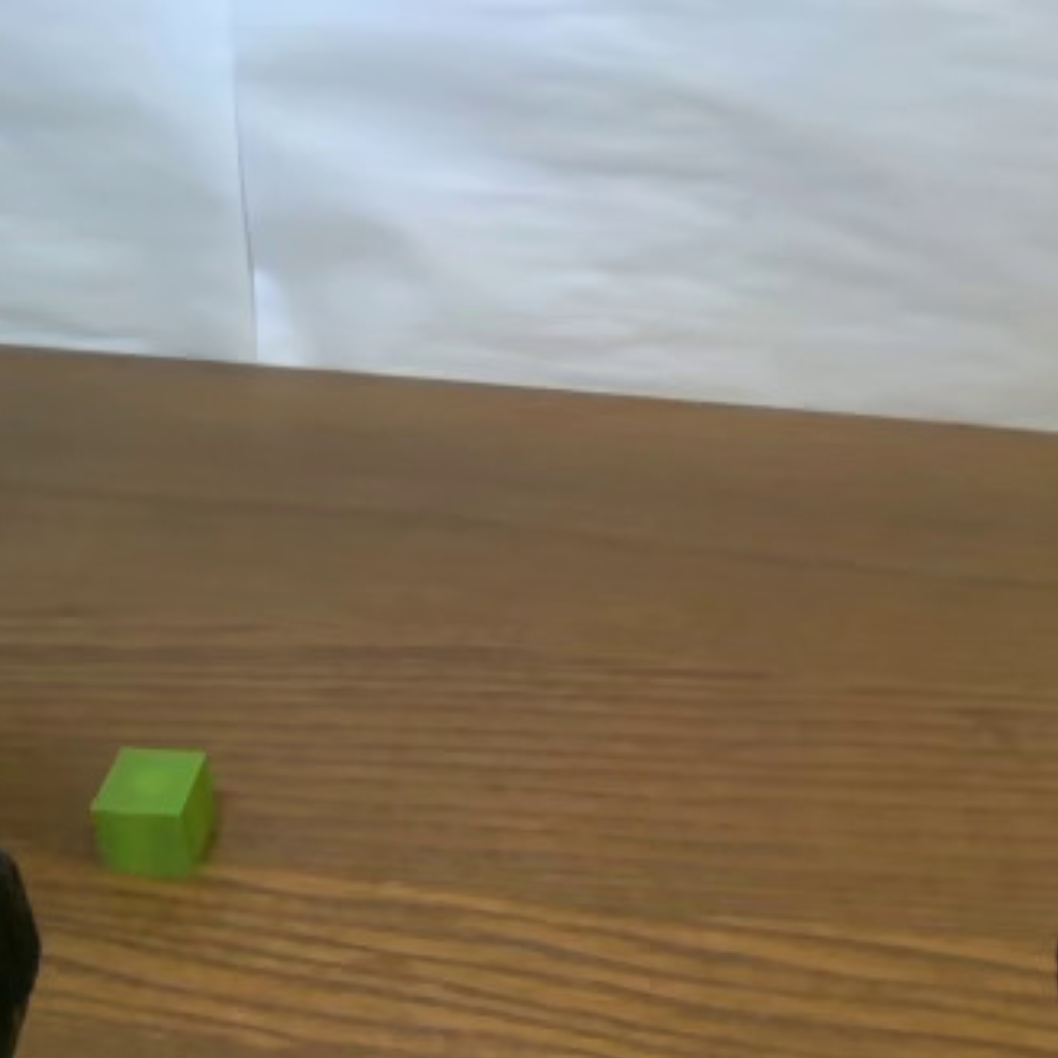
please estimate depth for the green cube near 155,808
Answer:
approx. 0.30 meters
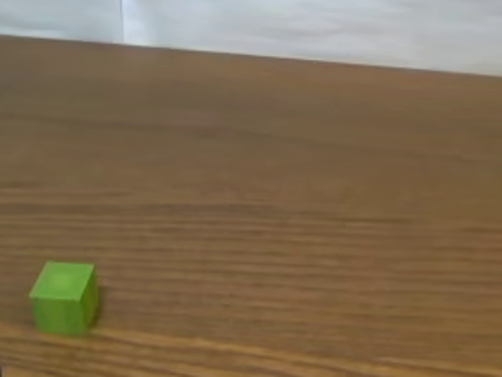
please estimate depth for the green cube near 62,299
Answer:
approx. 0.30 meters
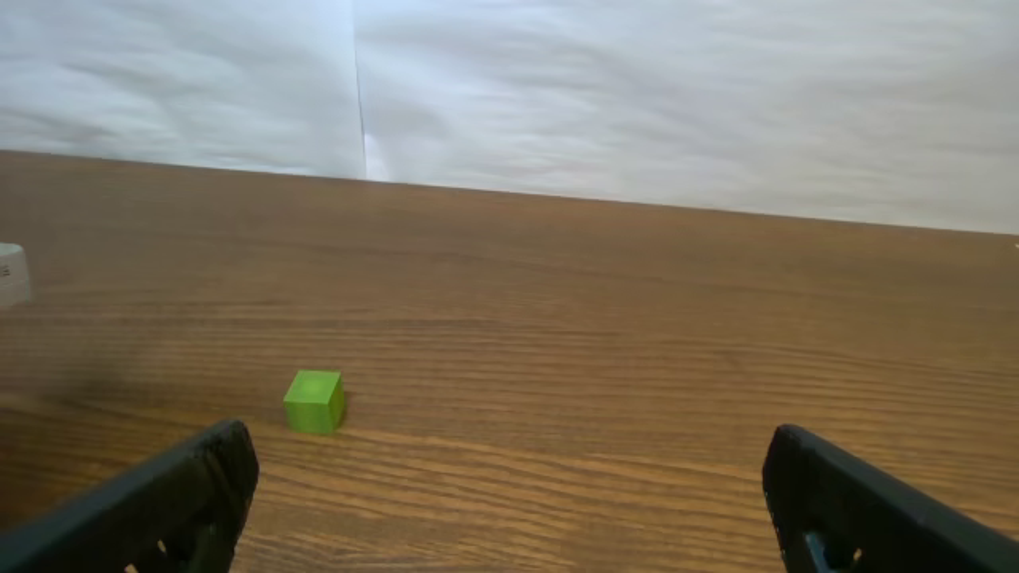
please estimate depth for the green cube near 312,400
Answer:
approx. 0.30 meters
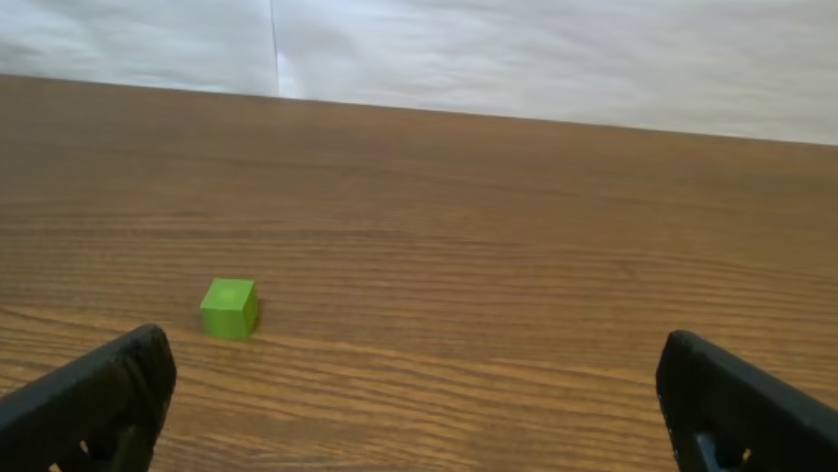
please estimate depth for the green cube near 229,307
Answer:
approx. 0.30 meters
